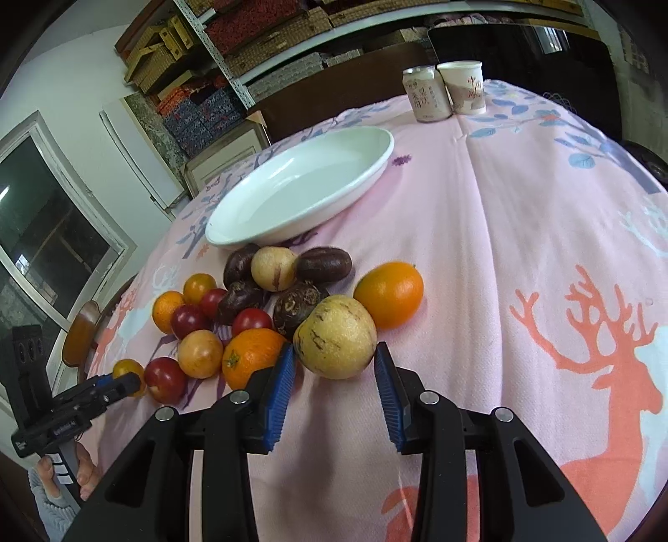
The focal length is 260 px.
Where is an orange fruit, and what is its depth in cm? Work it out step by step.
Pixel: (390, 290)
Edges: (373, 269), (411, 317)
Size in the image = sqrt((411 - 373)^2 + (317 - 269)^2) = 61 px
Real size ≈ 3.3 cm
Depth = focal length * real size / size in the image = 260 * 3.3 / 61 = 14.1 cm
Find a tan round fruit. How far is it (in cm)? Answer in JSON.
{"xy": [335, 341], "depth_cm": 10.6}
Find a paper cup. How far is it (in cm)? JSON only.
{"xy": [467, 91], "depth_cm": 25.8}
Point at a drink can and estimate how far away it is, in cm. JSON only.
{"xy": [423, 83], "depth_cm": 27.6}
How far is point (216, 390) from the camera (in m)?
0.172
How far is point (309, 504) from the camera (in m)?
0.094
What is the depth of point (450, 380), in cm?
11.0
